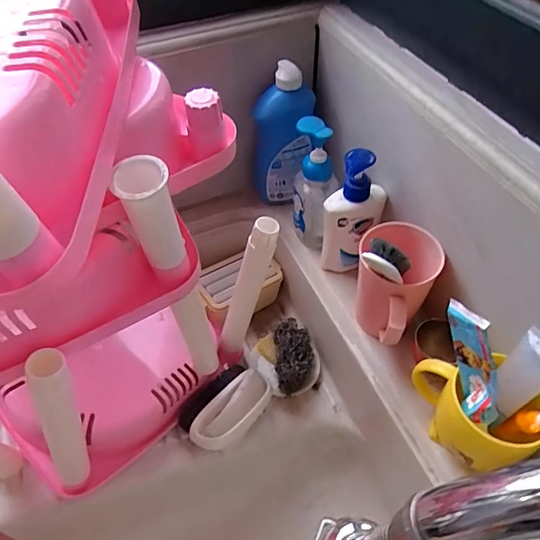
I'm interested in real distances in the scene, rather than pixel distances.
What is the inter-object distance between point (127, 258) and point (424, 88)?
0.327 m

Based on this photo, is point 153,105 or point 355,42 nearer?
point 153,105

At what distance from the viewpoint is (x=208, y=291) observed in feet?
2.222

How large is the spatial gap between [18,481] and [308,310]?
0.440 m

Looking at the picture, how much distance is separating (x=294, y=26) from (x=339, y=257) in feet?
0.999

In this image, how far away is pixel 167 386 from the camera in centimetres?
54.0

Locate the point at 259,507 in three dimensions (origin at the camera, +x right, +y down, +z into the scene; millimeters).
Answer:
(-14, 322, 617)

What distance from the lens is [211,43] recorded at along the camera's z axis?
578mm

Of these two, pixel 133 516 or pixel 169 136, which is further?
pixel 133 516

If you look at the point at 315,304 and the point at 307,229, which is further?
the point at 315,304

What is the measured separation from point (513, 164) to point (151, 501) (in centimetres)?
54.6

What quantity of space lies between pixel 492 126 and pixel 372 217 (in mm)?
180

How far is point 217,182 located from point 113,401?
393 millimetres

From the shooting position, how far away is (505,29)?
2.692 ft

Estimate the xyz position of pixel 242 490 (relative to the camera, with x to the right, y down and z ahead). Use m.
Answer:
(-0.036, 0.294, 0.606)

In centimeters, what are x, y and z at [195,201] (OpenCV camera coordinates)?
(-12.2, -11.3, 74.7)

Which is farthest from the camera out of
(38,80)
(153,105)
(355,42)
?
(355,42)

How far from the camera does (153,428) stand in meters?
0.533

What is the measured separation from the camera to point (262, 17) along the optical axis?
579 millimetres

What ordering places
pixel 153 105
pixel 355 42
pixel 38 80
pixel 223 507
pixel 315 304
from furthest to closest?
pixel 315 304, pixel 223 507, pixel 355 42, pixel 153 105, pixel 38 80

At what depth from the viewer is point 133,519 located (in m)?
0.563

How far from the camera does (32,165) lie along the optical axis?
0.782ft

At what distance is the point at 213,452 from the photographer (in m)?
0.554
